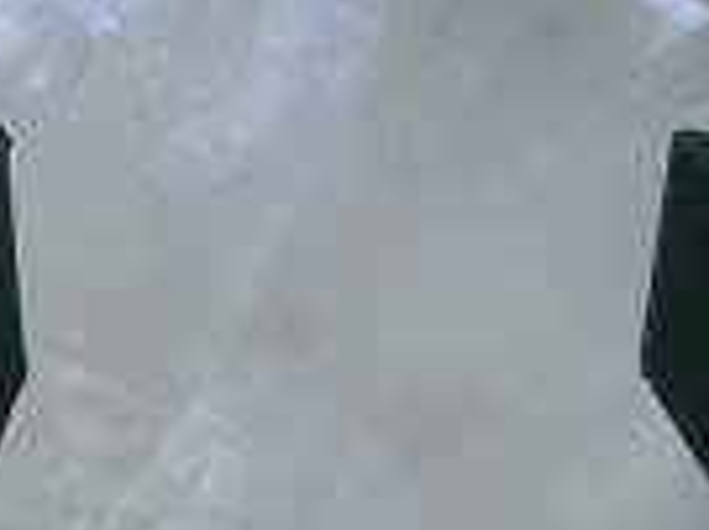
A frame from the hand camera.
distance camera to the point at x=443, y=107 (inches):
6.9
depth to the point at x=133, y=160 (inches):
6.4
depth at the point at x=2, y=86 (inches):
6.0
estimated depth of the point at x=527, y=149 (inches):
6.8
